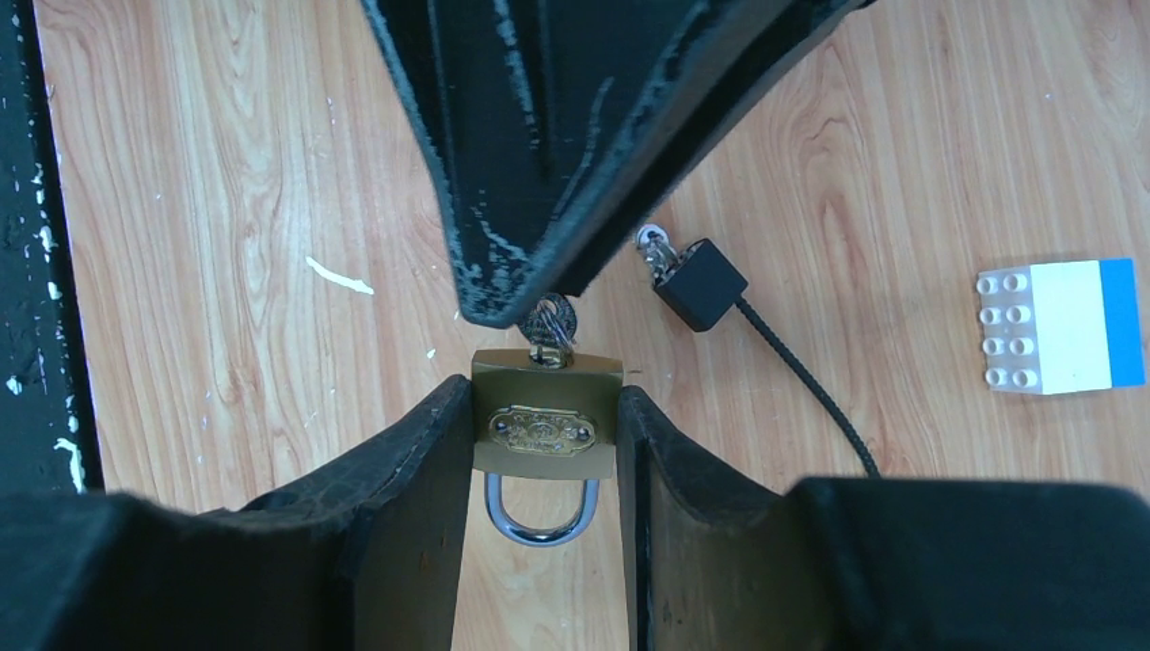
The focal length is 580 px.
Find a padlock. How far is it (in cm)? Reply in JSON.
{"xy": [544, 389], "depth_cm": 13.8}
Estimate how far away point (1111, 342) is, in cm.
28.4
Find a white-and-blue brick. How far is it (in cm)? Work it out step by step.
Pixel: (1059, 308)
Edge pixels: (1054, 264), (1066, 392)
Apparent size = sqrt((1066 - 1054)^2 + (392 - 264)^2) = 129 px
True size: about 6.3 cm
Distance from the camera = focal length * true size / apparent size = 580 * 6.3 / 129 = 28.3 cm
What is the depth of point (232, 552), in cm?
4.6
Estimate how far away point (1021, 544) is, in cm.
3.2
